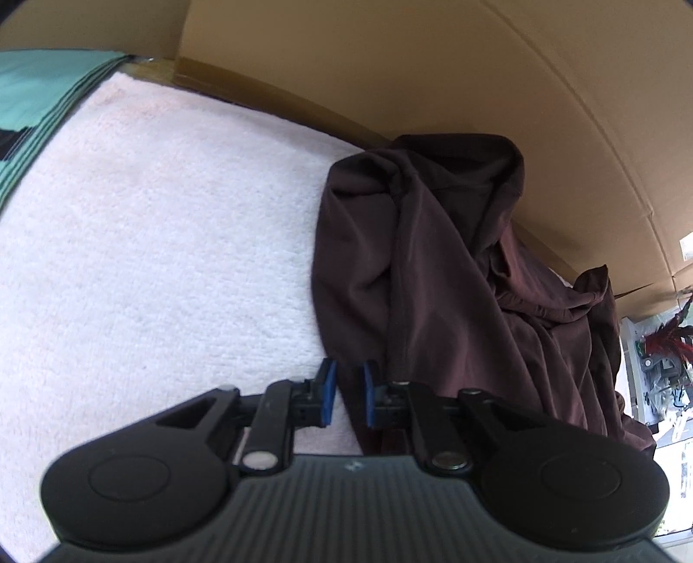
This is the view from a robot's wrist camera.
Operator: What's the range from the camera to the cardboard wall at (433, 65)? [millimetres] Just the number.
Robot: 173
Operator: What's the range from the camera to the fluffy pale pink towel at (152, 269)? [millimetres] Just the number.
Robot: 136
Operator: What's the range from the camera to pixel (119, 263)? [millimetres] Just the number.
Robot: 128
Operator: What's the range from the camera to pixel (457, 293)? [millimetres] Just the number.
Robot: 173
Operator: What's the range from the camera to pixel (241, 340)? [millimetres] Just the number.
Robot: 147
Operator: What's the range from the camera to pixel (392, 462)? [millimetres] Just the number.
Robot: 61
